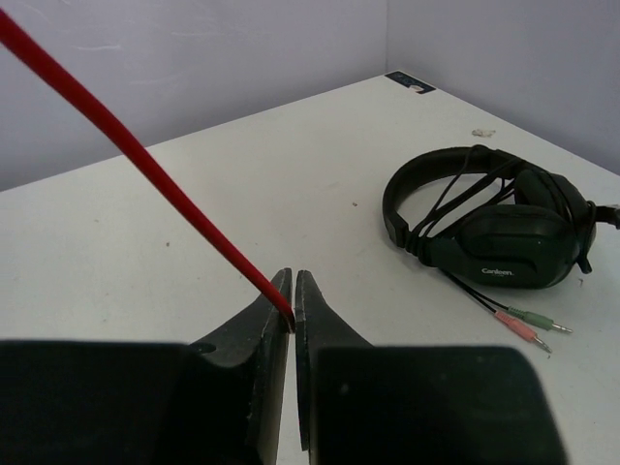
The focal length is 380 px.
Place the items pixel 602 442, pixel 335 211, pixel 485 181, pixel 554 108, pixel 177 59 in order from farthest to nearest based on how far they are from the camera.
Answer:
pixel 177 59 → pixel 554 108 → pixel 335 211 → pixel 485 181 → pixel 602 442

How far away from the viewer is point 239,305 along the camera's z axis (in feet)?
1.15

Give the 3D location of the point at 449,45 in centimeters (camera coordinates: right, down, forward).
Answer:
(22.0, -30.7, 59.8)

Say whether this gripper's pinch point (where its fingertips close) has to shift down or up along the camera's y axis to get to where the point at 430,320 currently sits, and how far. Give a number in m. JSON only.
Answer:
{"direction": "down", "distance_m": 0.053}

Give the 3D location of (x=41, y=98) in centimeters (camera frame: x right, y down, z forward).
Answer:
(-37.9, -19.7, 52.8)

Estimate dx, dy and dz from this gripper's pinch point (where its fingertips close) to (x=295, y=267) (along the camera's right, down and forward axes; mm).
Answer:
(-8, 13, 230)

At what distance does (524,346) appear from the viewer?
294mm

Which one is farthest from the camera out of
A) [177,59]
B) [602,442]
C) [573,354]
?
[177,59]

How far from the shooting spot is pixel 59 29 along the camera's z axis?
49.3 cm

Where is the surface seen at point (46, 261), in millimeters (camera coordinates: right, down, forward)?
(-299, 26, 425)

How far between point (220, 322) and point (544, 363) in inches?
10.41

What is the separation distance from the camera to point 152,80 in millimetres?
577

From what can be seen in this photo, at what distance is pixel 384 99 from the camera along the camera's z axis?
2.094 feet

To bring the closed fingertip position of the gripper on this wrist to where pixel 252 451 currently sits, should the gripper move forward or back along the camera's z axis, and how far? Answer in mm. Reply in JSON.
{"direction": "back", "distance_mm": 87}

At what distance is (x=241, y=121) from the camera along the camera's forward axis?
2.072 ft

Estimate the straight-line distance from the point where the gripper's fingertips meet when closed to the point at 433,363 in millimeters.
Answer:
117

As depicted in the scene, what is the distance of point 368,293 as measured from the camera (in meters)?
0.35

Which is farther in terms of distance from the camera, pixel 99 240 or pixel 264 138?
pixel 264 138

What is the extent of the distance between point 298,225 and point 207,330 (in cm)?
15.3

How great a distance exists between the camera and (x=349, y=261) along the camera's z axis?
1.242 feet

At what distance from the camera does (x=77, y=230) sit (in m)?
0.46

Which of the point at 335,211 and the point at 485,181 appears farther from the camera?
the point at 335,211

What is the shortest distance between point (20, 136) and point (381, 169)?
0.52 meters

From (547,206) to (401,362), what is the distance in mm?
331

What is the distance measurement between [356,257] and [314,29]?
0.45 metres

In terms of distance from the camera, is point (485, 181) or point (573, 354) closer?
point (573, 354)

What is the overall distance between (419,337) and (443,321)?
2.7cm
